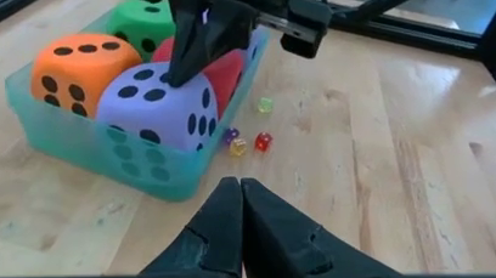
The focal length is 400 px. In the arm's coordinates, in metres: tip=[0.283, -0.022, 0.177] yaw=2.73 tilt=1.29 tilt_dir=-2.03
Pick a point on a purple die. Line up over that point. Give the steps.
Purple die: at (163, 108)
Where the gripper would land: below the image
Error right in the image ≈ -0.025 m
Error up in the image ≈ 0.173 m
Image right, in the arm's axes = (cos(yaw), sin(yaw)) = (cos(2.73), sin(2.73)) = (-0.916, 0.400)
Image up, in the arm's axes = (-sin(yaw), cos(yaw)) = (-0.400, -0.916)
Move = error right × image right + error up × image up = -0.025 × (-0.916, 0.400) + 0.173 × (-0.400, -0.916) = (-0.046, -0.168) m
New position = tip + move = (0.283, -0.022) + (-0.046, -0.168) = (0.237, -0.190) m
Distance to move = √((-0.046)² + (-0.168)²) = 0.174 m
Lined up already (within 0.02 m)? 0.174 ≥ 0.02, so no
